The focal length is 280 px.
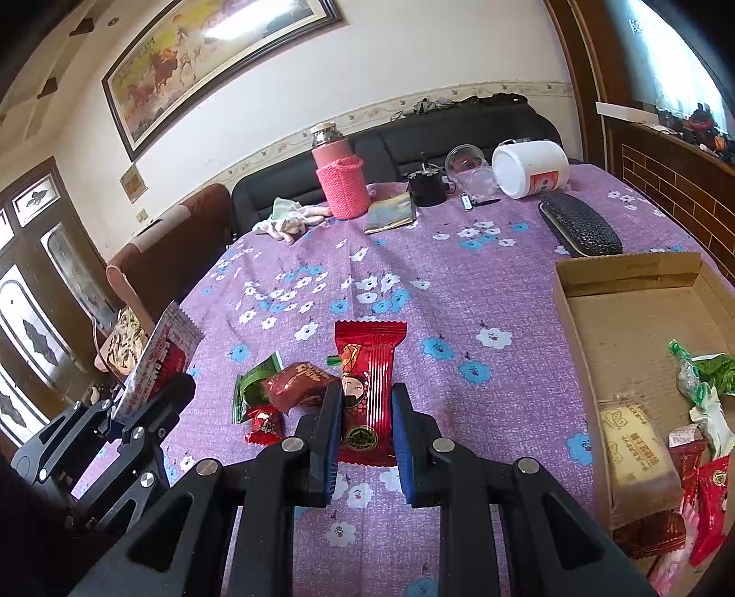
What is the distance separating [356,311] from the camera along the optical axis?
278 millimetres

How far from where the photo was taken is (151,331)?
1167 millimetres

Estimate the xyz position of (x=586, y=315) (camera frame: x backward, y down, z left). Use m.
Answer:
(-0.181, -0.002, -0.186)

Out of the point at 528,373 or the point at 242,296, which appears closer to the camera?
the point at 528,373

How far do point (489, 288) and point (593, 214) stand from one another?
0.548 ft

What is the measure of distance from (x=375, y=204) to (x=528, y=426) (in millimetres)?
444

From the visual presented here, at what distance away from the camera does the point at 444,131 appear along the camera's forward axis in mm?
1105

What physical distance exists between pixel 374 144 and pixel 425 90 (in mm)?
470

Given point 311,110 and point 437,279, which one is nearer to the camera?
point 437,279

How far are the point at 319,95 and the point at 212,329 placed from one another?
152.2 cm

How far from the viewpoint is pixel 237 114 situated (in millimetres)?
1293

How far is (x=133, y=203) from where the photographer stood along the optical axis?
173.9 centimetres

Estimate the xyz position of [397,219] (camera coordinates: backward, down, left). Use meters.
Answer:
(-0.414, -0.151, -0.053)

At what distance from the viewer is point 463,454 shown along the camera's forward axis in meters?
0.072

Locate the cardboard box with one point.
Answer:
(638, 276)

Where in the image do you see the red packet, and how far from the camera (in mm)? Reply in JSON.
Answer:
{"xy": [369, 368], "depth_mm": 120}

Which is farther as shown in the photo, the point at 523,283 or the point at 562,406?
the point at 523,283

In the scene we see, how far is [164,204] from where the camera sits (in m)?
1.749

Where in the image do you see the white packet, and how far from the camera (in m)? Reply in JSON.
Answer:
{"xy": [159, 363], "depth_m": 0.118}

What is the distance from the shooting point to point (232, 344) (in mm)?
313
